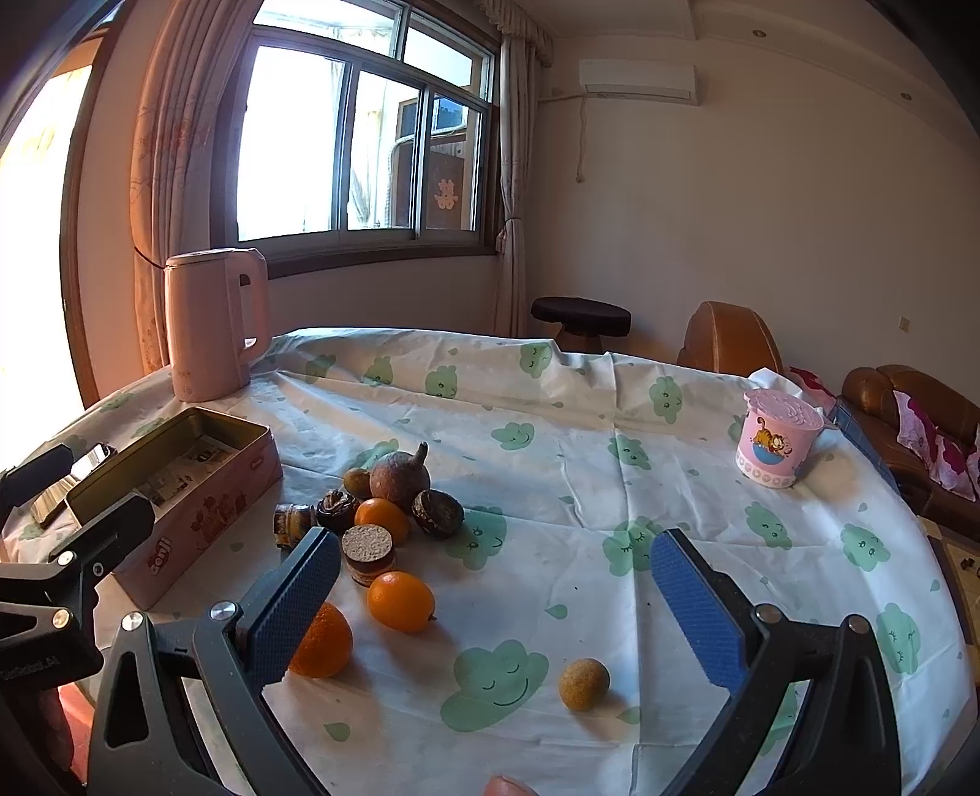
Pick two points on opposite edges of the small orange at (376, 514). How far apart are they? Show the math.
Actual size ~ 4.0 cm
Opposite edges: (358, 506), (410, 530)
Size in the image = sqrt((410 - 358)**2 + (530 - 506)**2) = 57 px
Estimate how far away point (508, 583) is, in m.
0.23
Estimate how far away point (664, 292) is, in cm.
215.5
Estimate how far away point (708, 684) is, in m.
0.15
